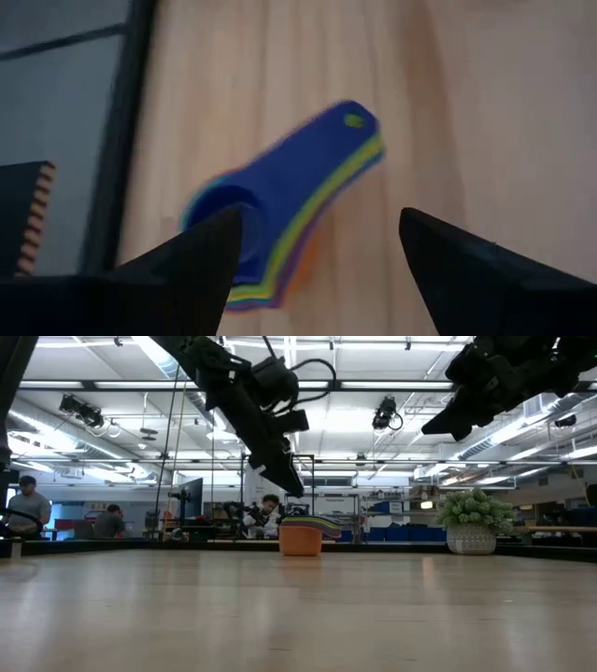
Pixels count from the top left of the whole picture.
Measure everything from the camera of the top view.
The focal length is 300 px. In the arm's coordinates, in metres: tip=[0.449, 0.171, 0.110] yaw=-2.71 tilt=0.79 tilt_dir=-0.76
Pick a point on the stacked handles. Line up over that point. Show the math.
Stacked handles: at (340, 140)
Spot straight below the gripper: (370, 253)
Error right in the picture ≈ -0.002 m
Error up in the picture ≈ 0.051 m
Picture right, in the arm's axes = (cos(yaw), sin(yaw)) = (cos(-2.71), sin(-2.71)) = (-0.908, -0.418)
Picture up, in the arm's axes = (-sin(yaw), cos(yaw)) = (0.418, -0.908)
Move = error right × picture right + error up × picture up = -0.002 × (-0.908, -0.418) + 0.051 × (0.418, -0.908) = (0.023, -0.045) m
New position = tip + move = (0.449, 0.171) + (0.023, -0.045) = (0.472, 0.126) m
Length of the move = √(0.023² + (-0.045)²) = 0.051 m
Already lined up (within 0.02 m)? 0.051 ≥ 0.02, so no
